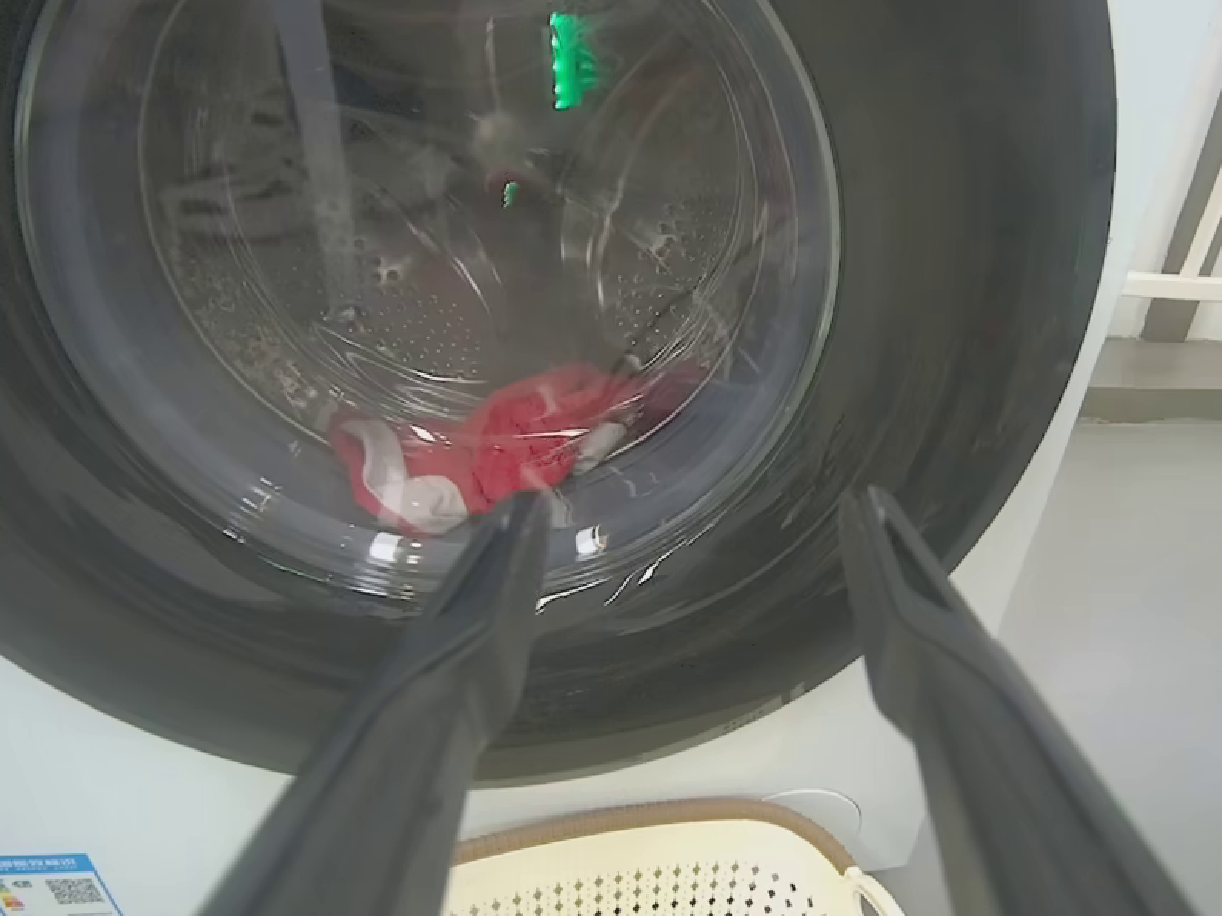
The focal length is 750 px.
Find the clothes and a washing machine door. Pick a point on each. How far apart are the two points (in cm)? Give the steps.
Clothes: pixel (494, 443), depth ~ 39.9 cm
Washing machine door: pixel (970, 238), depth ~ 27.6 cm
Gap in the image plane ~ 22.6 cm
Depth gap = 39.9 - 27.6 = 12.3 cm
Total distance = sqrt(gap in the image plane**2 + depth gap**2) = sqrt(22.6**2 + 12.3**2) = 25.7 cm
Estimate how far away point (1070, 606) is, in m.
0.85
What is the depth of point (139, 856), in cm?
39.3
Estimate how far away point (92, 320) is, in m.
0.28
